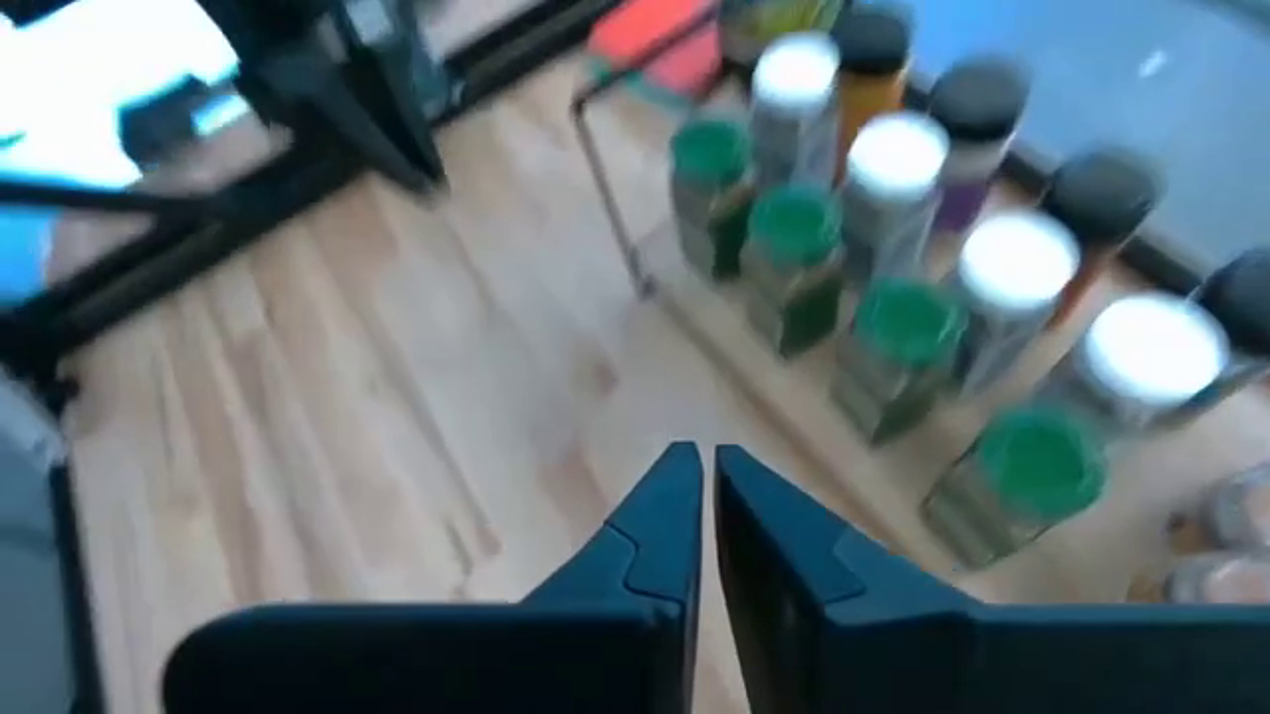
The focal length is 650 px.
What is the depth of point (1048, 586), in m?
0.317
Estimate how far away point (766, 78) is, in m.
0.349
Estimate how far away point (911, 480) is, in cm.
38.5
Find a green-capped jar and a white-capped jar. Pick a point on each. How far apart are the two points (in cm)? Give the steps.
Green-capped jar: at (790, 256), depth: about 31.0 cm
White-capped jar: at (1020, 250), depth: about 28.3 cm
Difference across the image: about 9.6 cm
Depth difference = 31.0 - 28.3 = 2.7 cm
Total distance = sqrt(difference across the image^2 + depth difference^2) = sqrt(9.6^2 + 2.7^2) = 10.0 cm
